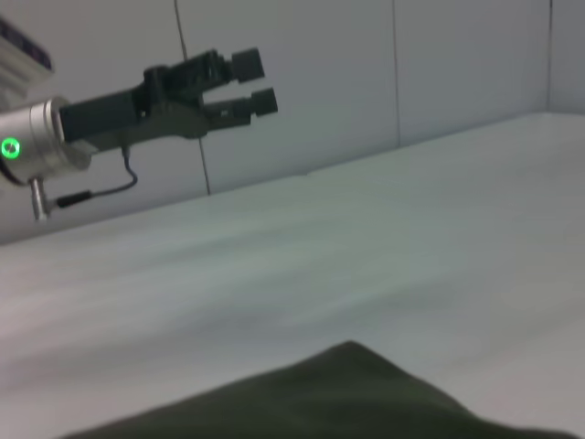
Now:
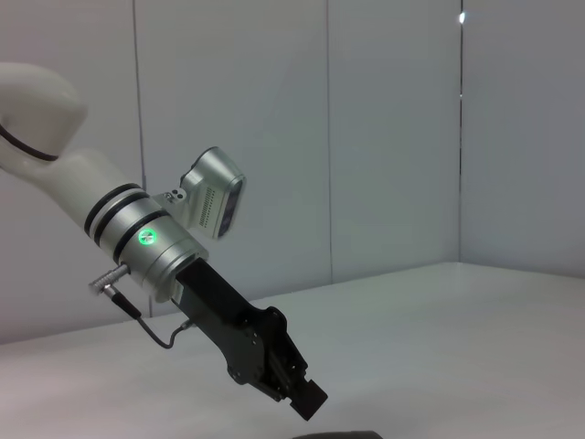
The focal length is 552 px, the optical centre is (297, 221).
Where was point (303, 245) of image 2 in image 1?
[365, 107]
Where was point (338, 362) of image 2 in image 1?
[403, 236]
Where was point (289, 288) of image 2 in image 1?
[352, 156]
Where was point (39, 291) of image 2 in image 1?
[95, 175]
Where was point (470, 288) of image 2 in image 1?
[558, 141]
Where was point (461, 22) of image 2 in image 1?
out of view
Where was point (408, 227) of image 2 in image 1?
[486, 76]
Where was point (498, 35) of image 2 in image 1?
out of view
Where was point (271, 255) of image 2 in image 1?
[331, 121]
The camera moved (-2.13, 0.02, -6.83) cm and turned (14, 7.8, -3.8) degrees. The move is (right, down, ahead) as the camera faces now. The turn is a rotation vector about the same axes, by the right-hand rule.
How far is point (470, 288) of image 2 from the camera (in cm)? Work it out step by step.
Same point in image 1: (558, 141)
Lens distortion: small
Without the rotation = (558, 141) rotated by (-14, -7.8, 3.8) degrees = (471, 292)
Parallax in y = 292 - 288 = 4 px, too small to triangulate
Depth: about 104.2 cm
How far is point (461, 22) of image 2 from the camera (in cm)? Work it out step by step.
Same point in image 1: out of view, so can't triangulate
Depth: about 129.2 cm
